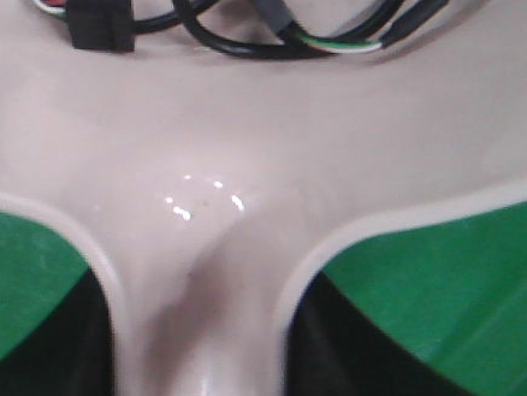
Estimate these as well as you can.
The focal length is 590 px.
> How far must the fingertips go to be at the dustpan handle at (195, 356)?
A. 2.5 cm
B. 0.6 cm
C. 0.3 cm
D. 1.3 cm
A
